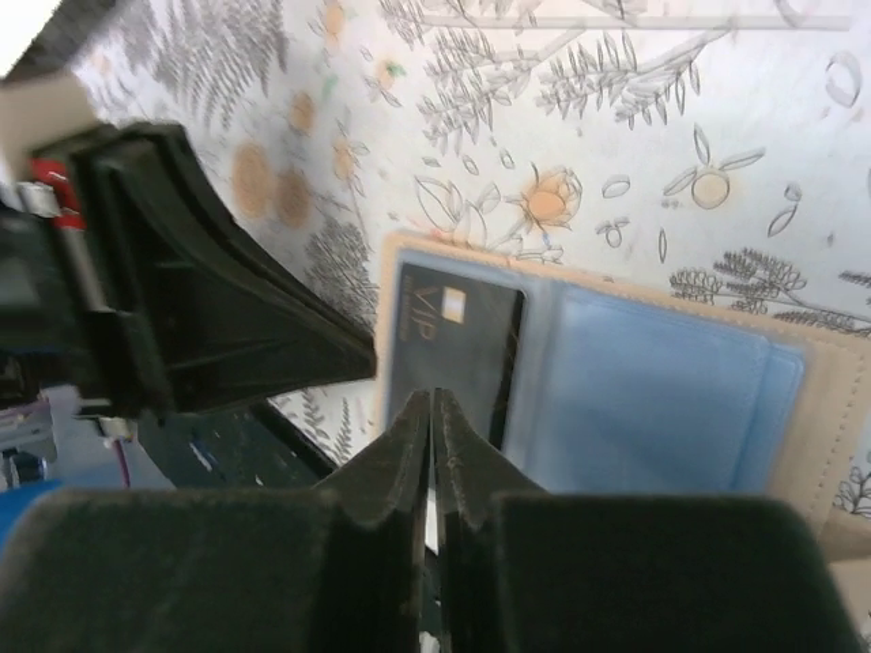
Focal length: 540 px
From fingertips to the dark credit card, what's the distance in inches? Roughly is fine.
2
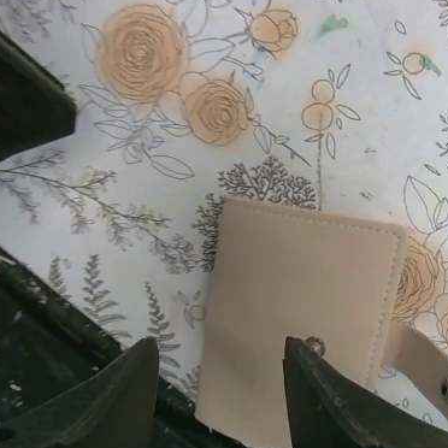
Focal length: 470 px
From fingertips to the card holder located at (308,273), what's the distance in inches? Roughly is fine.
2
